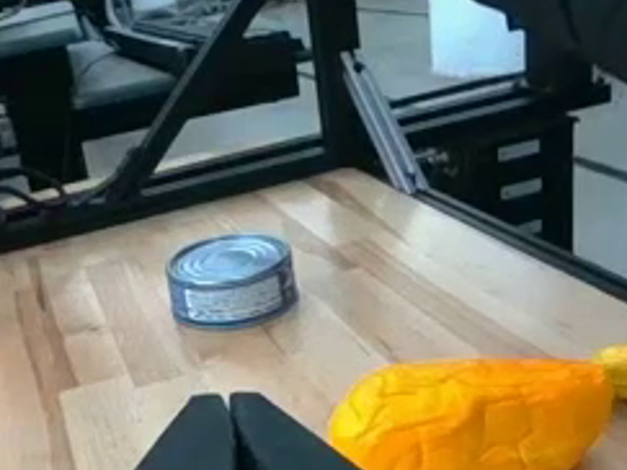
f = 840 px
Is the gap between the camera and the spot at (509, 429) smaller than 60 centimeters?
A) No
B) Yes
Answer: B
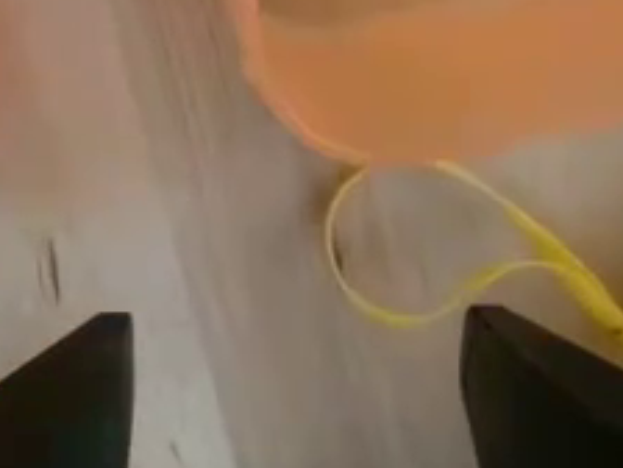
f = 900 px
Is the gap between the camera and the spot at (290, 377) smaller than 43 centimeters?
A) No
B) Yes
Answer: B
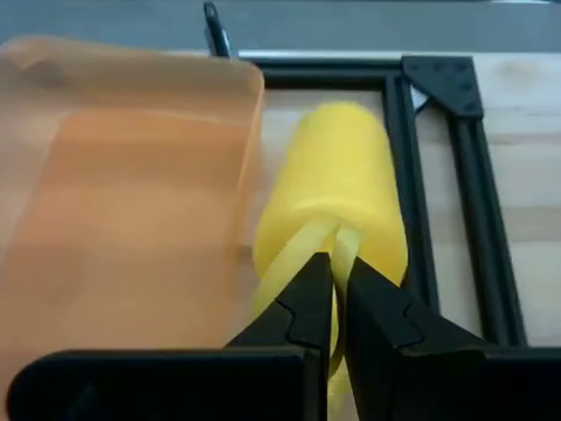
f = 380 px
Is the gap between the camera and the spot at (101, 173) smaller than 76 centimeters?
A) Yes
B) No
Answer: A
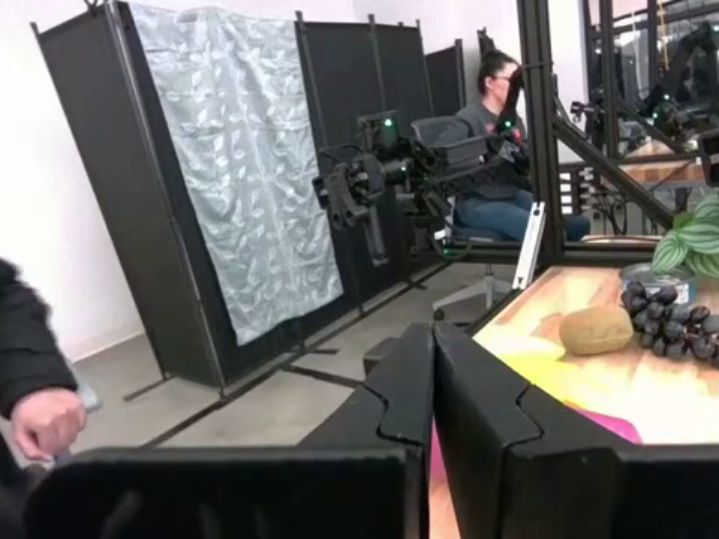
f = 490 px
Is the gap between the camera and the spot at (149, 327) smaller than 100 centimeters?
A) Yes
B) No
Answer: B
